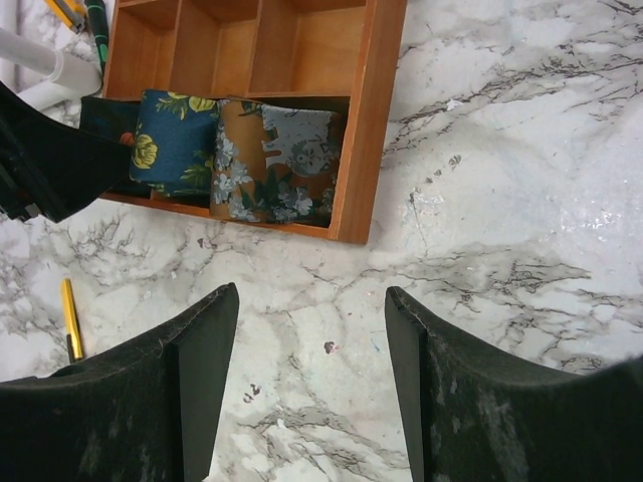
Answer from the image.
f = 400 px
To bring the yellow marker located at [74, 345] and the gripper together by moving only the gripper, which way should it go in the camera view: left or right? left
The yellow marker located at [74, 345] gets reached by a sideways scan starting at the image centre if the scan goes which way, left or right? left
